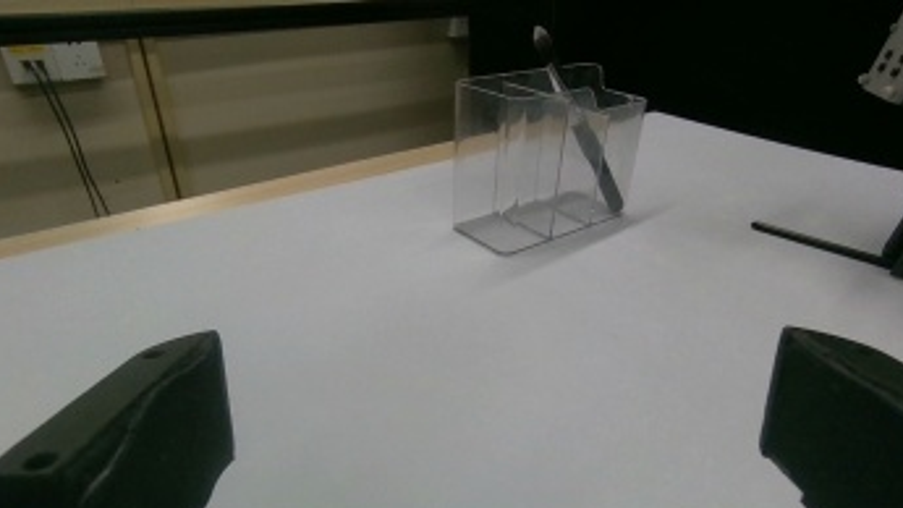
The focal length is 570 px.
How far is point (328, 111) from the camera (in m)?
1.610
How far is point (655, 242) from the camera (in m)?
0.395
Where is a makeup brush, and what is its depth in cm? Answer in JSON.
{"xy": [592, 147], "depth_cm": 37.2}
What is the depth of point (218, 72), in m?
1.385
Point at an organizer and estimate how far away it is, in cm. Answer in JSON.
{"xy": [545, 140], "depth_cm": 34.4}
